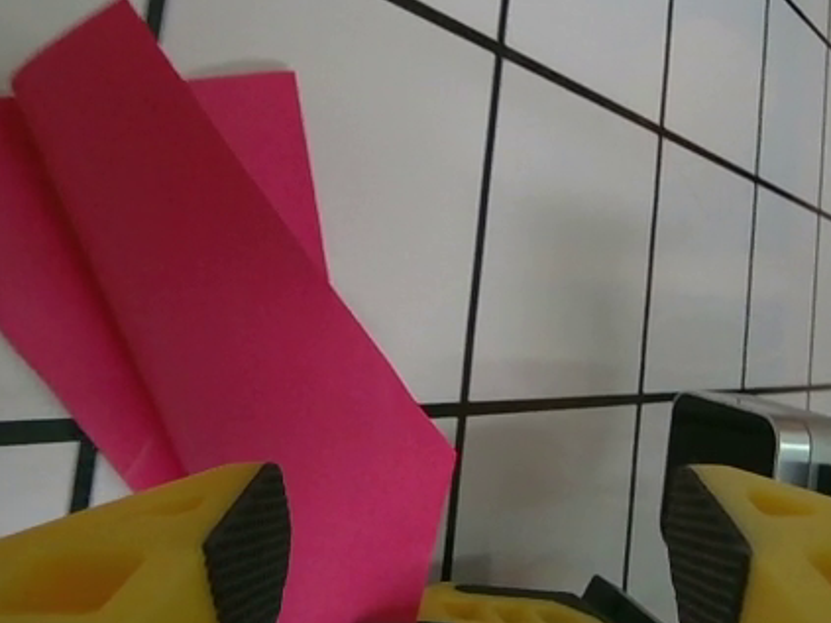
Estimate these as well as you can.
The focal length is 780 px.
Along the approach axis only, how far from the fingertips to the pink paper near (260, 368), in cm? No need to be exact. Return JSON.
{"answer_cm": 5}

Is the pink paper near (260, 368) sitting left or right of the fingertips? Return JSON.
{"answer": "left"}

